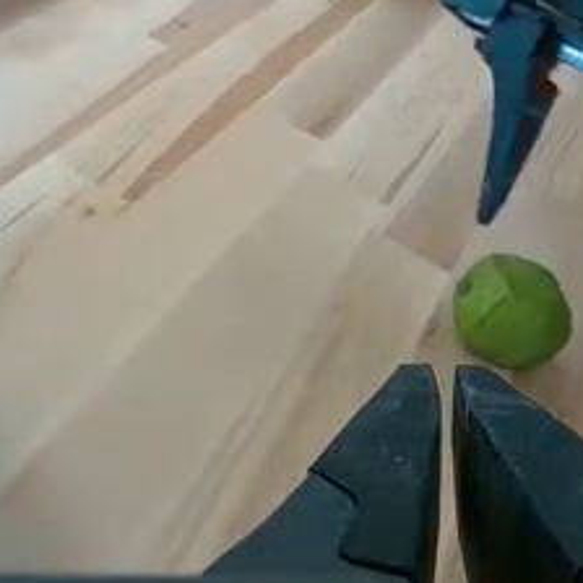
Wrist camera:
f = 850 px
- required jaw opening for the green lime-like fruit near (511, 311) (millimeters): 50
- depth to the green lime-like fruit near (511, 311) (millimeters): 363
